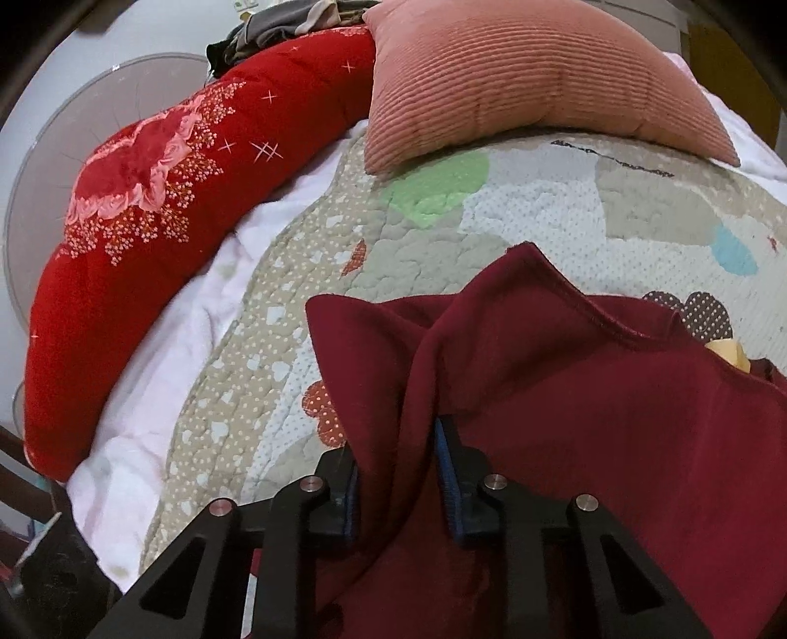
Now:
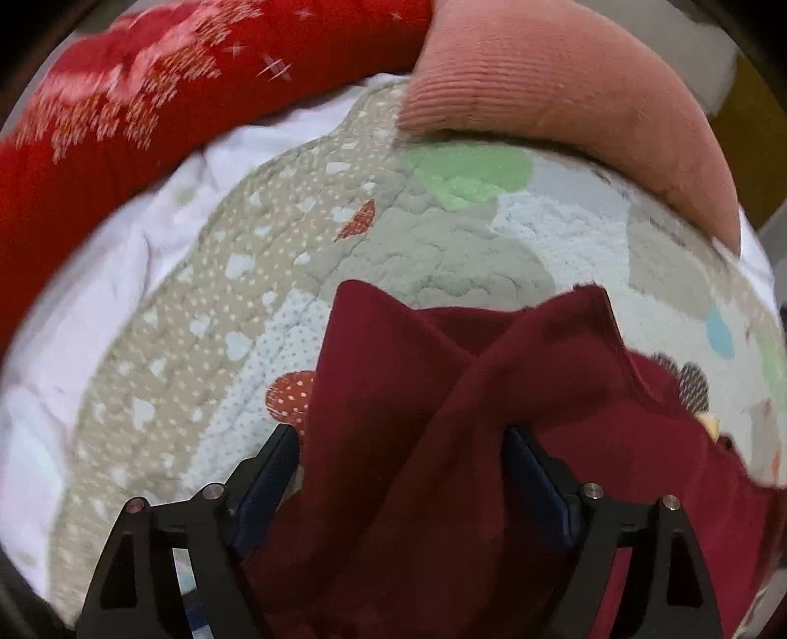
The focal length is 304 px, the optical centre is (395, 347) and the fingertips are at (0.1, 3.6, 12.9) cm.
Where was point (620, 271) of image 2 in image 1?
[596, 226]
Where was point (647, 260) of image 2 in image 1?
[624, 205]
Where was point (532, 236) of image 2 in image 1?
[499, 224]
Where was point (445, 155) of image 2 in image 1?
[412, 181]
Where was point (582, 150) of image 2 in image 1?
[542, 125]
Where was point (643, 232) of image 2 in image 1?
[616, 180]
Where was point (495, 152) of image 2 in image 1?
[453, 163]
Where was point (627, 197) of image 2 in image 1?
[593, 153]
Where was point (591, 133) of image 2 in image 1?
[534, 107]
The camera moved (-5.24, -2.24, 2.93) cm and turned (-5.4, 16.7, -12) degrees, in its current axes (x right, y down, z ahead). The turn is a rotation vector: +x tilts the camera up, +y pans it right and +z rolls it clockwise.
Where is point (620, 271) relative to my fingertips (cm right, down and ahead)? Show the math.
Same point in image 1: (596, 226)
Lens distortion: too large to triangulate
Depth: about 16.0 cm
Right of the camera: about 15.4 cm
Down from the camera: about -5.2 cm
Offset = (right, down, depth) - fingertips = (15.4, -5.2, 16.0) - (0.1, 3.6, 12.9) = (15.3, -8.8, 3.1) cm
Is that point where the fingertips would close? no
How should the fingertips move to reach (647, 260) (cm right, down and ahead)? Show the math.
Same point in image 1: (624, 205)
Lens distortion: too large to triangulate
Depth: about 16.2 cm
Right of the camera: about 18.9 cm
Down from the camera: about -6.6 cm
Offset = (right, down, depth) - fingertips = (18.9, -6.6, 16.2) - (0.1, 3.6, 12.9) = (18.8, -10.2, 3.3) cm
Is that point where the fingertips would close? no
